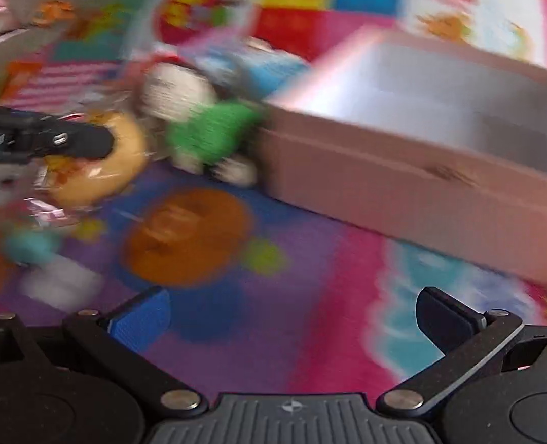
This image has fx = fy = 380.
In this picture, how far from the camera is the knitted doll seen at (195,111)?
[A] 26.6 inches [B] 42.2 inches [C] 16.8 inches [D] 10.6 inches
D
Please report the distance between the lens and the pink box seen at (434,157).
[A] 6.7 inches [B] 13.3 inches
A
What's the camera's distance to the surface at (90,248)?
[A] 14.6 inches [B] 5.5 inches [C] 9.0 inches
C
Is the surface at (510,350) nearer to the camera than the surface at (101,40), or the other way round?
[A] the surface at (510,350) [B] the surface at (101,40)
A
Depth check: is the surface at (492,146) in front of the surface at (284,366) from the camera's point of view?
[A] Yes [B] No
B
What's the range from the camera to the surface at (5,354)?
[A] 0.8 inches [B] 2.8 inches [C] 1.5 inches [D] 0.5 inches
B
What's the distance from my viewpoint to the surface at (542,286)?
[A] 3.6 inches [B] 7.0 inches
B
